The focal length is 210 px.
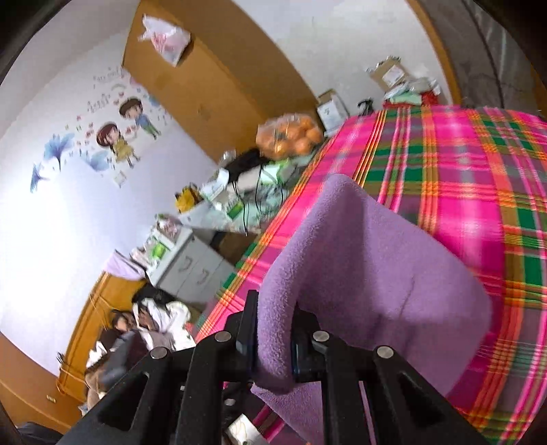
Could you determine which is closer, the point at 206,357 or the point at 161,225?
the point at 206,357

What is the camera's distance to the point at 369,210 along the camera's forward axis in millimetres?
154

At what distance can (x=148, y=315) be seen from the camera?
1015mm

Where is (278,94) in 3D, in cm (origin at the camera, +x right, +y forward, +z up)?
(4.6, 104.2, 87.2)

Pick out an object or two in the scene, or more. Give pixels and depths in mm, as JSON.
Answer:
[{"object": "garment", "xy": [359, 267], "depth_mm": 151}]

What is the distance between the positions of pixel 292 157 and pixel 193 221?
2.681 ft

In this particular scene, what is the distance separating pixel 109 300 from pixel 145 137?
1.244 m

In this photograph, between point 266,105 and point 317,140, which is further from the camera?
point 266,105

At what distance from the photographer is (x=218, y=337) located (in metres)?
0.080

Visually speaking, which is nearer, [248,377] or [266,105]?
[248,377]

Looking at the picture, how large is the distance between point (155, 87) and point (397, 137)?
165.6 centimetres

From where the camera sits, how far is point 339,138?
51.3 centimetres

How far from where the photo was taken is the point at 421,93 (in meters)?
0.637

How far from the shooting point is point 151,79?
103.1 centimetres

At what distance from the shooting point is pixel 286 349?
8.0 cm

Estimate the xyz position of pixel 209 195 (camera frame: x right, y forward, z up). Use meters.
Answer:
(-0.313, 1.023, 0.228)

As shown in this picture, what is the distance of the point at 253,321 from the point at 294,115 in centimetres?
92.0

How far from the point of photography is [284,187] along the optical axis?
79.1cm
